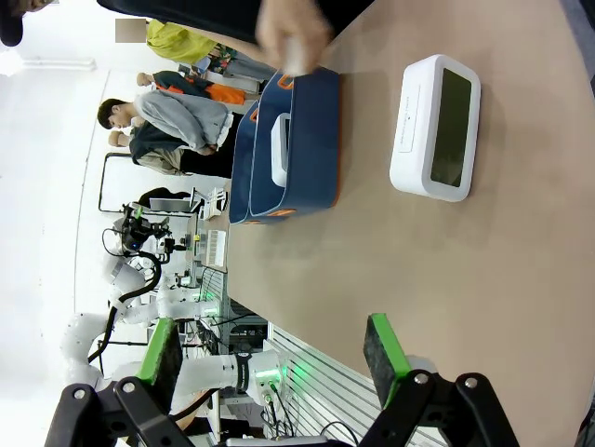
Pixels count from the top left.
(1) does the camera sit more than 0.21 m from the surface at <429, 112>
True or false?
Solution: True.
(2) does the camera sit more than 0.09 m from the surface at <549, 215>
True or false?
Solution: True.
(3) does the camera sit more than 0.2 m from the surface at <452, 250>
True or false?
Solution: True.
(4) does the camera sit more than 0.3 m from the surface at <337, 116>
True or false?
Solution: True.
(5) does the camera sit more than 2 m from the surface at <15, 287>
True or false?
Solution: True.
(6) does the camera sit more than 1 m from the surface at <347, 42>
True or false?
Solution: False.
